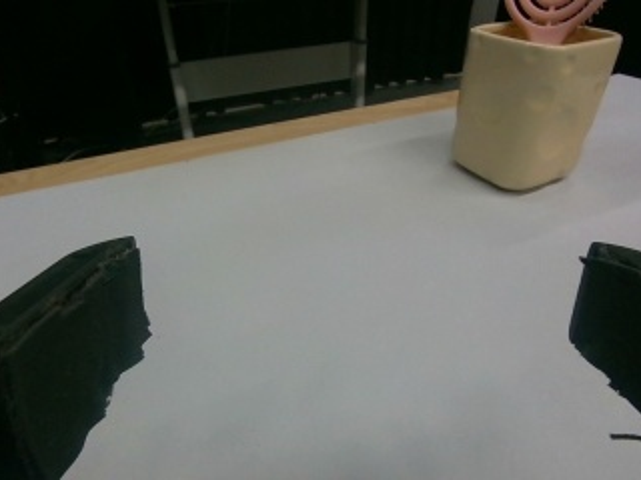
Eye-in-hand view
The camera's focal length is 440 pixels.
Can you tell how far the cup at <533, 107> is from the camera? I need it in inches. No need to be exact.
The camera is 12 in from the cup at <533, 107>.
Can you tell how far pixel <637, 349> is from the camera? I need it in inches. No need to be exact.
The camera is 3 in from pixel <637, 349>.
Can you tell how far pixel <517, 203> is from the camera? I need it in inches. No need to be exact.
The camera is 13 in from pixel <517, 203>.
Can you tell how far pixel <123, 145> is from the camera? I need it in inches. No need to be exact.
The camera is 65 in from pixel <123, 145>.
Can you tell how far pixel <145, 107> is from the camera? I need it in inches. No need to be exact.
The camera is 67 in from pixel <145, 107>.
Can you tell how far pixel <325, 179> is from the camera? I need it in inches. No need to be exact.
The camera is 15 in from pixel <325, 179>.
